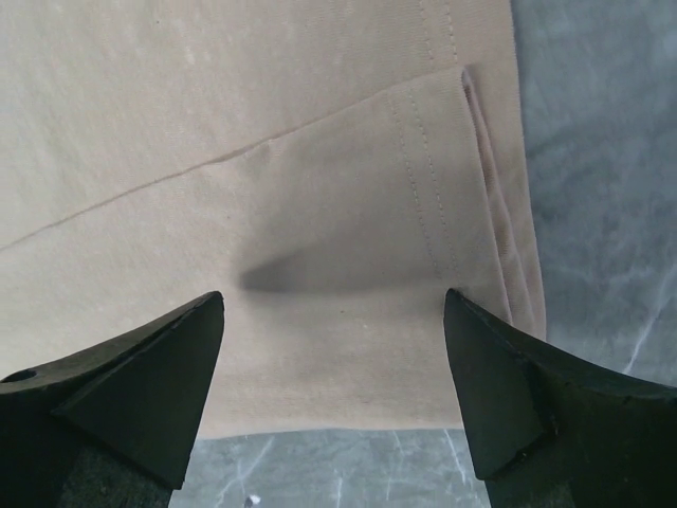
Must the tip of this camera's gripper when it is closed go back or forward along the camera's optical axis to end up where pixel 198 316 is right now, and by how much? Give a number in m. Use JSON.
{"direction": "back", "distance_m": 0.024}

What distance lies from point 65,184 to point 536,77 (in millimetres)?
168

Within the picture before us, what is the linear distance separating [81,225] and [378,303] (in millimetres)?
122

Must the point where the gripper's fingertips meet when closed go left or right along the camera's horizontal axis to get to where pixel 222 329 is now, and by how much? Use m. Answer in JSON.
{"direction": "left", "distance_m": 0.039}

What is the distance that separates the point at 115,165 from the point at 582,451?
0.529 feet

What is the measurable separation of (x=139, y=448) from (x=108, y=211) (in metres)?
0.10

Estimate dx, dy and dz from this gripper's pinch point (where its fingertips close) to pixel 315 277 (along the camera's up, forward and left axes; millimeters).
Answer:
(9, 5, 6)

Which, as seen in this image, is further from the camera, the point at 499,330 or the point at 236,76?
the point at 236,76

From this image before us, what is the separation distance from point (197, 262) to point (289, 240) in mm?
41

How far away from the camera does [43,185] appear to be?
0.525 ft

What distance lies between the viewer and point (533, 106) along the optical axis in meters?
0.12

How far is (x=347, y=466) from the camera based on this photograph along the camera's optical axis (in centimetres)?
20.1

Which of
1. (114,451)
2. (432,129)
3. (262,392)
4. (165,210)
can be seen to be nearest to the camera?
(114,451)

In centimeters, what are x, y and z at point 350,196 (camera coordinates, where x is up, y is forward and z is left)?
(1.8, 13.9, -0.1)

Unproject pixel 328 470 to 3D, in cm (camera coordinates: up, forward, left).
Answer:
(-10.8, 20.5, 0.9)

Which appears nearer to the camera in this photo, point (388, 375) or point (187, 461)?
point (187, 461)

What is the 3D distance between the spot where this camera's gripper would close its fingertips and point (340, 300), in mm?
7

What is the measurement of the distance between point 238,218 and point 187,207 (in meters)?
0.02

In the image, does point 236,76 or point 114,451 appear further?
point 236,76

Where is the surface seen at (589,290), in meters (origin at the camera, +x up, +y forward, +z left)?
(-0.013, 0.140, -0.082)

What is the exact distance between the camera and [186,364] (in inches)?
4.54

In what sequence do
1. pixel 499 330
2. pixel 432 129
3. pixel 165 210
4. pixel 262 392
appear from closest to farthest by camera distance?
pixel 499 330
pixel 432 129
pixel 165 210
pixel 262 392

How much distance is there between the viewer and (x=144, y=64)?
133 mm

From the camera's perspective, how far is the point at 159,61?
0.13 metres

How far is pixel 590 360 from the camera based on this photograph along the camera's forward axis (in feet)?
0.50

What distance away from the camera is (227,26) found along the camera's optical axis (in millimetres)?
124

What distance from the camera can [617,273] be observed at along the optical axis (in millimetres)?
136
